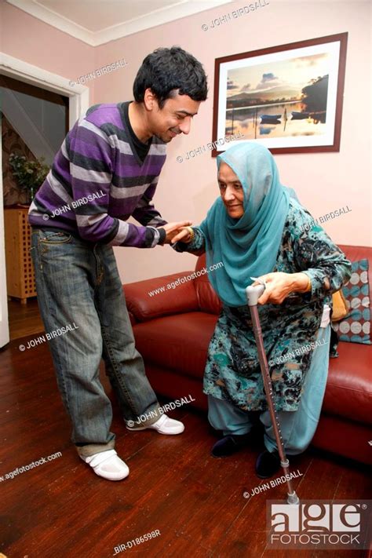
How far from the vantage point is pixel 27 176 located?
4.62 m

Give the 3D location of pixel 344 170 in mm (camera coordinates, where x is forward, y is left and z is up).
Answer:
(2180, -920, 627)

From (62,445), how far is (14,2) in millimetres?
2833

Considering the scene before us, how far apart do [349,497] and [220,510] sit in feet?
1.55

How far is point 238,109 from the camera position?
8.17 ft

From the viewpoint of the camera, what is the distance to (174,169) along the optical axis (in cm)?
286

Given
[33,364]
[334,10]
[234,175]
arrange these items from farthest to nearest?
[33,364] → [334,10] → [234,175]

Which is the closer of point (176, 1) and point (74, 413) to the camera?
point (74, 413)

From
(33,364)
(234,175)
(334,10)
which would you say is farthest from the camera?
(33,364)

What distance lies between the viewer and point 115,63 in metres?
3.08

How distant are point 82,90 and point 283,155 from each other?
1.85 metres

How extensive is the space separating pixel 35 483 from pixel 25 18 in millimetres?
2950

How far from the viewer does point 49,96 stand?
15.0 feet

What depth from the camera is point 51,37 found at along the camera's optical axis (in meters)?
2.85

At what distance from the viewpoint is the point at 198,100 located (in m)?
1.28

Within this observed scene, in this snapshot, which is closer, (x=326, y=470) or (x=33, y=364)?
(x=326, y=470)

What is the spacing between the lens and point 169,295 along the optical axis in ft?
7.11

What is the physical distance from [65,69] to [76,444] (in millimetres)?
2817

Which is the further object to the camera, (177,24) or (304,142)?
(177,24)

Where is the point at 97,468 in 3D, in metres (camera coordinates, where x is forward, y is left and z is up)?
(1.45, 0.34, -0.73)

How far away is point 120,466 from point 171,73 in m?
1.41

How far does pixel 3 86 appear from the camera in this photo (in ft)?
13.7

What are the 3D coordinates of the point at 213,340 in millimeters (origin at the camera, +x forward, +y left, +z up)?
(1607, -116, -261)
